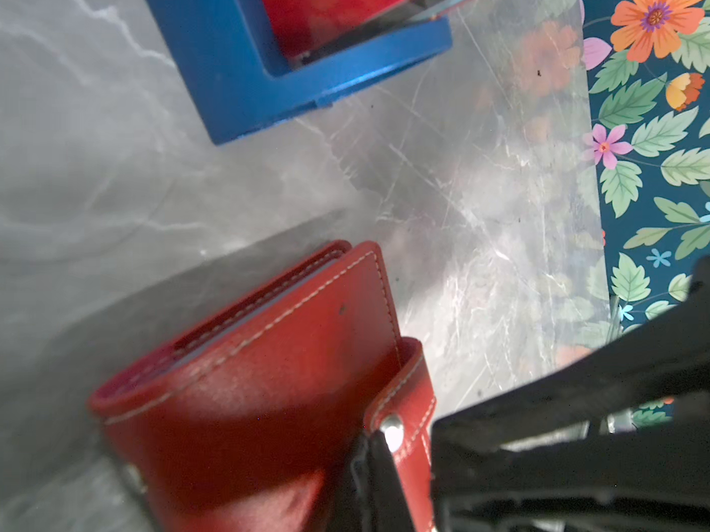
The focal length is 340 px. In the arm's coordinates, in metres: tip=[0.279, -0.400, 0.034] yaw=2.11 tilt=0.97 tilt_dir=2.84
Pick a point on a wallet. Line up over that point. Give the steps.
Wallet: at (248, 424)
Where the gripper would land: (377, 447)
Offset right in the picture ~ -0.038 m
Offset up in the picture ~ 0.016 m
Picture right, in the arm's axes = (cos(yaw), sin(yaw)) = (cos(2.11), sin(2.11)) = (-0.513, 0.858)
Picture up, in the arm's axes = (-sin(yaw), cos(yaw)) = (-0.858, -0.513)
Move = offset right * picture right + offset up * picture up = -0.038 * (-0.513, 0.858) + 0.016 * (-0.858, -0.513) = (0.006, -0.041) m
Target = tip + move = (0.279, -0.400) + (0.006, -0.041) = (0.285, -0.441) m
Distance to move = sqrt(0.006**2 + (-0.041)**2) = 0.041 m
Already lined up (within 0.02 m)? 0.041 >= 0.02, so no
